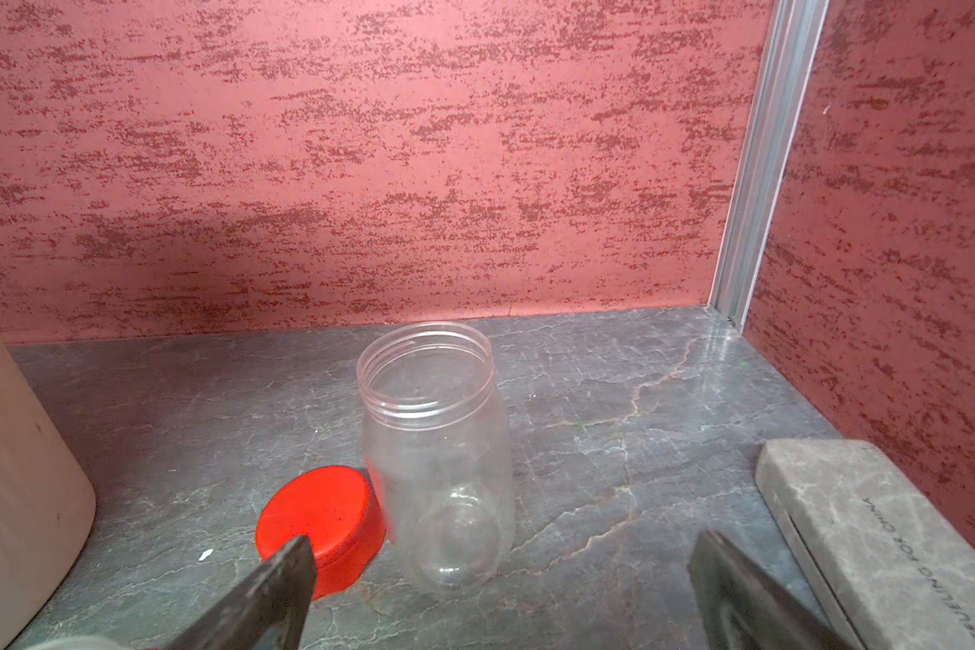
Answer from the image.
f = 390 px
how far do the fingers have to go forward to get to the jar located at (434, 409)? Around 6.4 cm
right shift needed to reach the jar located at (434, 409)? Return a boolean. False
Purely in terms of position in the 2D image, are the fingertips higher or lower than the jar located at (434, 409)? Lower
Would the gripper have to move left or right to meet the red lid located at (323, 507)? Left
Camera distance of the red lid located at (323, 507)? Around 23.2 cm
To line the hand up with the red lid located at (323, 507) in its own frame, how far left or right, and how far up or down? 10.7 cm to the left and 10.0 cm down
